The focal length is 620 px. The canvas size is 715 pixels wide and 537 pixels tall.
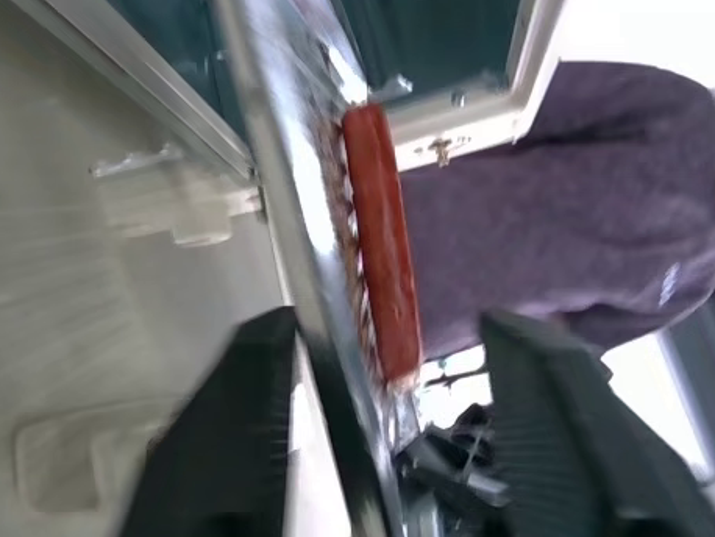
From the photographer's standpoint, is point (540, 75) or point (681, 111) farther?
point (681, 111)

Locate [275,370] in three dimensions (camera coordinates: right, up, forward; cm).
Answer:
(-1.0, -1.2, 7.3)

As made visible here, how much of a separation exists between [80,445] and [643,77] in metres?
0.921

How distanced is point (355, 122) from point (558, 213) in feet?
2.640

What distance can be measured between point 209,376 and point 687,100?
99.5 centimetres

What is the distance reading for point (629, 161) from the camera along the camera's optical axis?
35.42 inches

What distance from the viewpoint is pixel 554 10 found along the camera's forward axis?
318 millimetres

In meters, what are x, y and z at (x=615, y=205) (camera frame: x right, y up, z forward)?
(0.373, 0.091, 0.897)

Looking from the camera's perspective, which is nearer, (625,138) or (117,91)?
(117,91)

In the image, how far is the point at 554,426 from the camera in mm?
69

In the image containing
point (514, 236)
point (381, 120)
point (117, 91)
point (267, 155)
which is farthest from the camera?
point (514, 236)

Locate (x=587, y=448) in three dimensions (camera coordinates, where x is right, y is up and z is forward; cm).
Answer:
(2.4, -1.9, 6.4)

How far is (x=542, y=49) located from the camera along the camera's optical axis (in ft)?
1.118

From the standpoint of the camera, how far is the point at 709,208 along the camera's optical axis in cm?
90.4

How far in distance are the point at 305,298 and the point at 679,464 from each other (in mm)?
46

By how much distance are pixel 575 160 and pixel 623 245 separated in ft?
0.473

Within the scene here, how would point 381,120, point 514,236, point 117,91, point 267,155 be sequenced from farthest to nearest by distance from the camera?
point 514,236 > point 117,91 > point 381,120 > point 267,155

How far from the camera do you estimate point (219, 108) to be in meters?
0.337

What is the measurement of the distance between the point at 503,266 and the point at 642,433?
33.10 inches

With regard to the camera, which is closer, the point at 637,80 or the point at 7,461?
the point at 7,461

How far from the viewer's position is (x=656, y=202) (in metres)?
0.897

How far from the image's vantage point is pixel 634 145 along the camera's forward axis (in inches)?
35.50

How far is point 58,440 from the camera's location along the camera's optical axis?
0.622 feet
